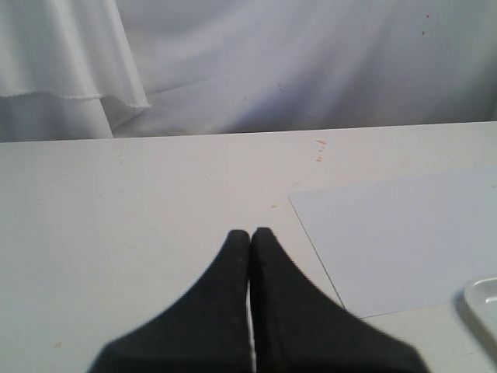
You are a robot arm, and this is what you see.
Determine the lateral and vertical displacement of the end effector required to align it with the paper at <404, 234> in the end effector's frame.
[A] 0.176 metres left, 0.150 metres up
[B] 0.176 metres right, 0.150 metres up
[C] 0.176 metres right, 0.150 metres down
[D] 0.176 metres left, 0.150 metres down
C
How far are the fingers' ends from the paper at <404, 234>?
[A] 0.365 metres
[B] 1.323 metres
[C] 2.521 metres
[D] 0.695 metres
A
